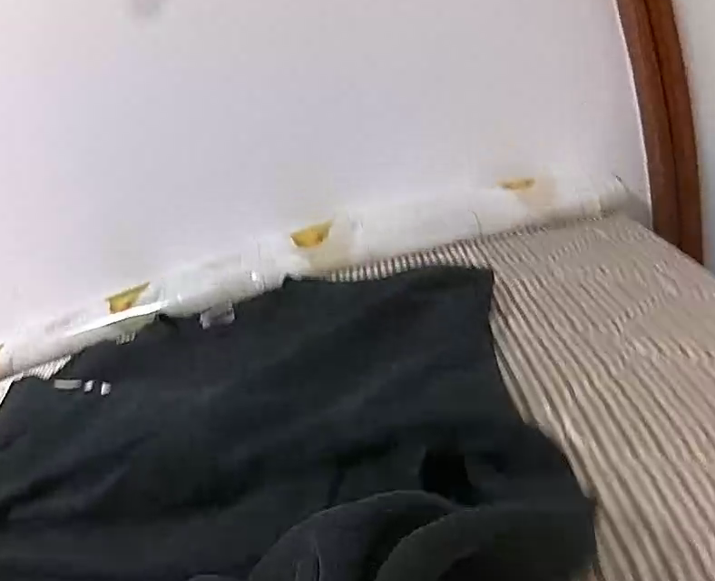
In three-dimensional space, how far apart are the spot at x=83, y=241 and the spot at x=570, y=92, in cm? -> 61 cm
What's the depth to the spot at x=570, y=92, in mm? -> 613 mm
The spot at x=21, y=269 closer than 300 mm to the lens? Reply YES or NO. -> NO
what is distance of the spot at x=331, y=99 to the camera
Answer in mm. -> 610 mm
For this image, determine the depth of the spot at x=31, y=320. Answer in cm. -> 68 cm
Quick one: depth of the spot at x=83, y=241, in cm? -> 65 cm
